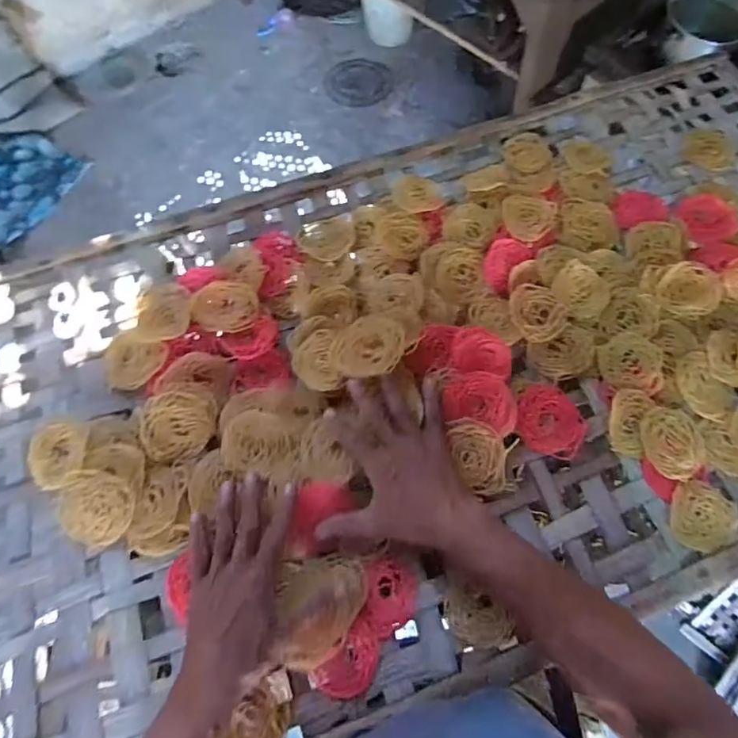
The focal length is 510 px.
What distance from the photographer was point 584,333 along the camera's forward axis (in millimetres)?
557

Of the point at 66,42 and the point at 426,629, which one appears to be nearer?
the point at 426,629

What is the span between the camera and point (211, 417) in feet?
1.861

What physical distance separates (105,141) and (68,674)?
5.952 feet

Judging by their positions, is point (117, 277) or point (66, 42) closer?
point (117, 277)

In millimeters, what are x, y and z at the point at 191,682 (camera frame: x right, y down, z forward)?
(-128, 234, 441)

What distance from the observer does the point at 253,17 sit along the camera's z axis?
1.889m

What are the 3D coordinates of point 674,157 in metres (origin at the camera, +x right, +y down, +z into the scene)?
(0.419, -0.290, 0.616)

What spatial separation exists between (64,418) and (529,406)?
1.606 feet

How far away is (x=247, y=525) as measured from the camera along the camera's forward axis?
0.513 m

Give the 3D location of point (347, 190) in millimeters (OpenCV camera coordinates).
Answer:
(-21, -240, 658)

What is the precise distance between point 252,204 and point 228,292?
131 mm

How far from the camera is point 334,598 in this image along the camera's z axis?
481 mm

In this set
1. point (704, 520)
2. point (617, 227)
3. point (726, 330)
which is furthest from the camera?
point (617, 227)

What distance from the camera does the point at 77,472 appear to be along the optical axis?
548 mm

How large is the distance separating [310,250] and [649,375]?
0.415 metres

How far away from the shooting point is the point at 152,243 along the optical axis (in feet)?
2.141

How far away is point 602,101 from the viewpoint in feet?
2.133

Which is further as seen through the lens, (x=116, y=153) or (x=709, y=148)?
(x=116, y=153)

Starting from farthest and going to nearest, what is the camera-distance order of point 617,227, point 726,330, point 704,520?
point 617,227 > point 726,330 > point 704,520

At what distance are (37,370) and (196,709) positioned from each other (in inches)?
15.29

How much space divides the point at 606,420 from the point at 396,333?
24.4 cm

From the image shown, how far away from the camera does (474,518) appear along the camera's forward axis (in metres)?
0.457
